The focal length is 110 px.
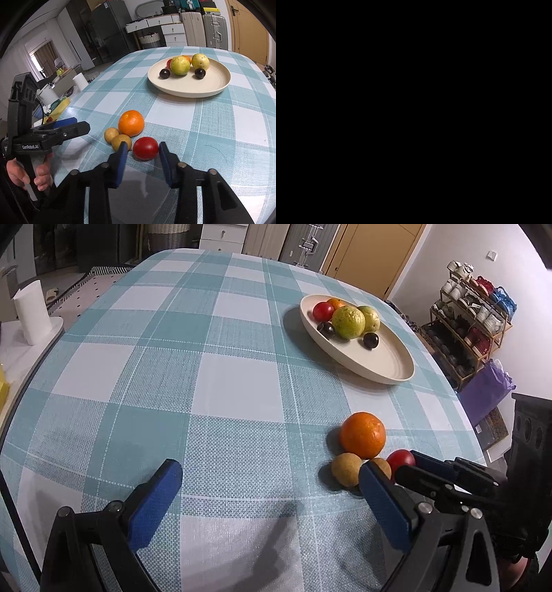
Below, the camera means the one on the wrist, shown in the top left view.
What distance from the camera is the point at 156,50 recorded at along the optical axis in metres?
0.449

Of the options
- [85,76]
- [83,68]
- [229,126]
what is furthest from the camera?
[83,68]

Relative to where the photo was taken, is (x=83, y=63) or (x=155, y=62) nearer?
(x=155, y=62)

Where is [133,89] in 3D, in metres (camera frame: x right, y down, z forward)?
(-0.023, -0.075, 0.255)

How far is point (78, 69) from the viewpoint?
51.60 inches

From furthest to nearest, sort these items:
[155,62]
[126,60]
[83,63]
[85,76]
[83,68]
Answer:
[83,68]
[83,63]
[85,76]
[126,60]
[155,62]

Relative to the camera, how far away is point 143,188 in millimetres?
109

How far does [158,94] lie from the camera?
213 millimetres

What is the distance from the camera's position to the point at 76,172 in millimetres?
64

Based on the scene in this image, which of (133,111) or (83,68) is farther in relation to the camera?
(83,68)

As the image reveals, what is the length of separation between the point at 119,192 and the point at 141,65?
0.387m

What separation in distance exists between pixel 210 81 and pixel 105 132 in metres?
0.234

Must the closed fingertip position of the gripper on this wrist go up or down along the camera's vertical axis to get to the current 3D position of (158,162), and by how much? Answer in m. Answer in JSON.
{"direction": "down", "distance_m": 0.018}

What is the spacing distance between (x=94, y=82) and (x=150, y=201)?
1.464 feet

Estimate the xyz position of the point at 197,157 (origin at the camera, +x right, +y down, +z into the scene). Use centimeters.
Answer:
(6.8, 4.7, 11.4)

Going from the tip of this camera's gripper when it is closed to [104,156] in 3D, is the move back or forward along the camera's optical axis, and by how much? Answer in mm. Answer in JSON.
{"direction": "forward", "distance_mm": 26}

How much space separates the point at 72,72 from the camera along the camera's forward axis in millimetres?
954

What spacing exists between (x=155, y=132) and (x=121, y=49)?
2.129 metres

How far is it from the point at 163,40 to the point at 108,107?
176.8cm

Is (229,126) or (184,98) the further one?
(184,98)

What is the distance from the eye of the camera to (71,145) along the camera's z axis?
0.196 metres

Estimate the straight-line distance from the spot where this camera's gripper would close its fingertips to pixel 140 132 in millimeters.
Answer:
31

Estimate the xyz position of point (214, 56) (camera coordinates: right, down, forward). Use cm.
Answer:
(27.2, -23.8, 27.7)

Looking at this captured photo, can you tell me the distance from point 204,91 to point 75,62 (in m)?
3.635

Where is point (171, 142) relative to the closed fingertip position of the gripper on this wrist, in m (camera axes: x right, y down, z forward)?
(0.038, -0.005, 0.010)

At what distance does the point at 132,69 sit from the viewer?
0.351 metres

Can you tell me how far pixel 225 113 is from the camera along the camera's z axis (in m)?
0.136
